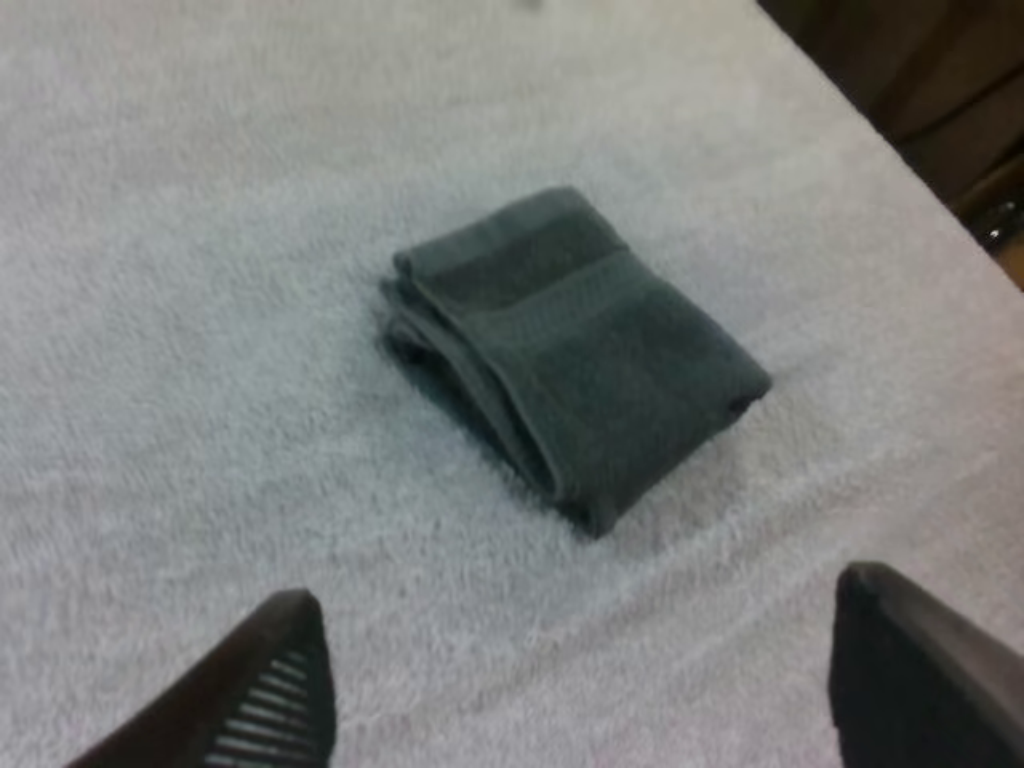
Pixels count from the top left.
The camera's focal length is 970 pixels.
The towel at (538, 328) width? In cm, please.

About 15.0 cm across.

